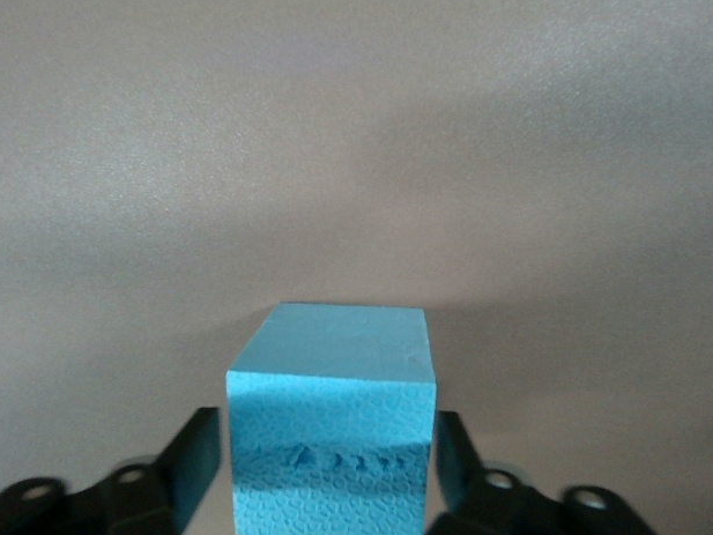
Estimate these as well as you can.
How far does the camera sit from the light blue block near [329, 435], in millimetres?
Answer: 128 millimetres
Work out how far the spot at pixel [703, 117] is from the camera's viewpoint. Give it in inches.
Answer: 6.1 inches
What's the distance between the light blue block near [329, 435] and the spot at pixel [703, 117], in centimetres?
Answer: 16.4 centimetres
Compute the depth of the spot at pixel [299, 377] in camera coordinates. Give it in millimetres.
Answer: 124 millimetres
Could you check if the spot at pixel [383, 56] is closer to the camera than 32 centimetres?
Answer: yes
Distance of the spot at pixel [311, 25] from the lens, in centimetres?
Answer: 15.5 centimetres
